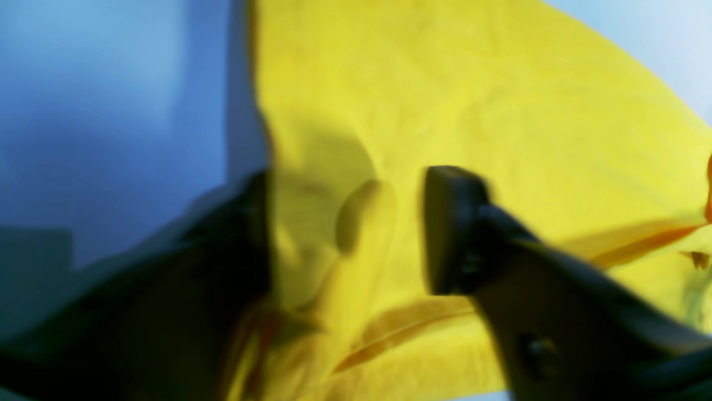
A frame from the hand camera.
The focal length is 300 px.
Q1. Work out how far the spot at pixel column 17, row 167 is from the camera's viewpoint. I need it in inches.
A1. Estimated at 3.0in.

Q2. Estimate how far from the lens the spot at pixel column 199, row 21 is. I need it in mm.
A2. I'd say 89mm.

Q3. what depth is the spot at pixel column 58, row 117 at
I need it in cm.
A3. It's 7.7cm away.

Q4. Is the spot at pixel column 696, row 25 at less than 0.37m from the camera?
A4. Yep.

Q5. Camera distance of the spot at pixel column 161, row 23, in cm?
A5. That's 8.3cm.

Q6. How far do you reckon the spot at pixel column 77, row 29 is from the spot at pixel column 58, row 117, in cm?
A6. That's roughly 2.3cm.

